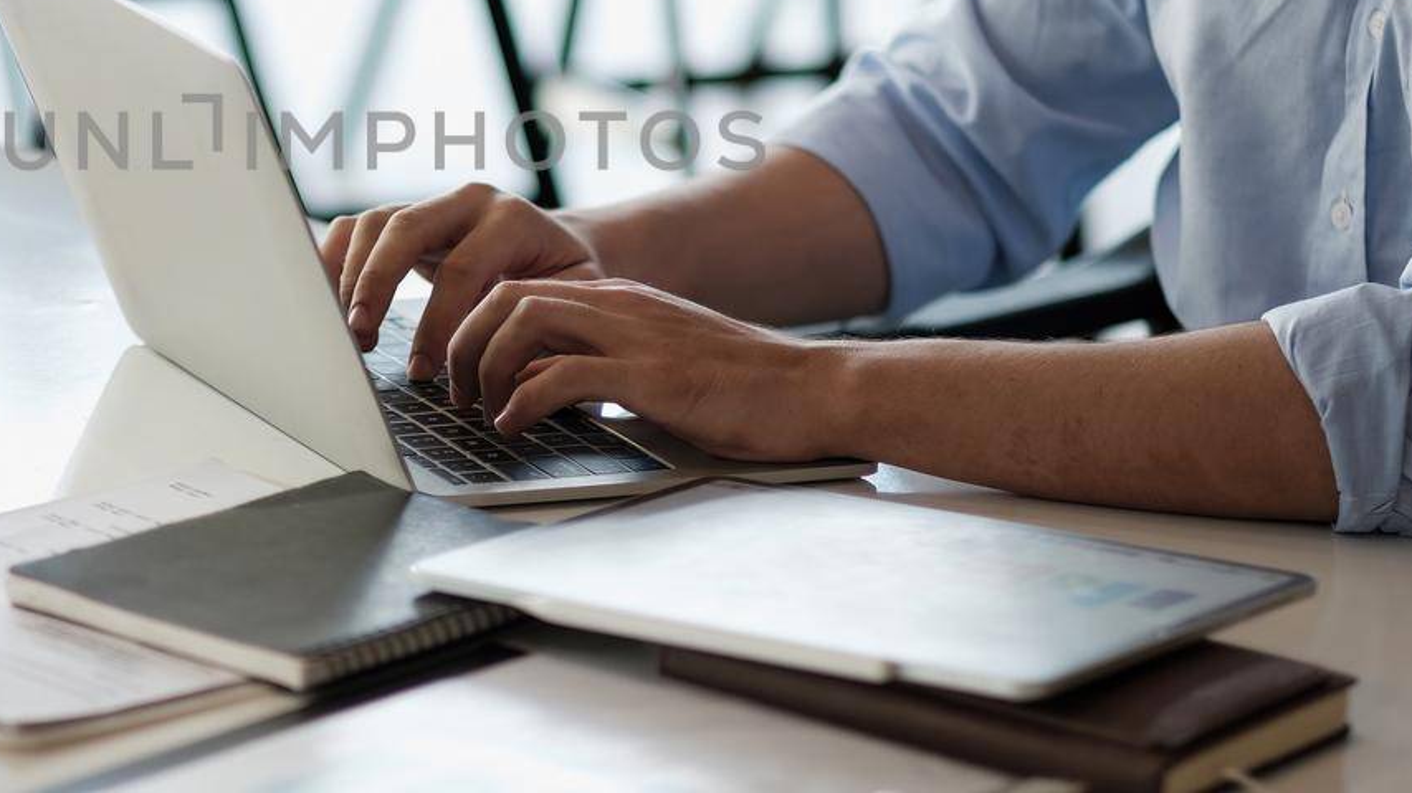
I need the actual distance from the laptop @ (267, 263) to the shirt cuff @ (898, 189), not the on-screen one. (in meters) No need to be exact.
0.5 meters.
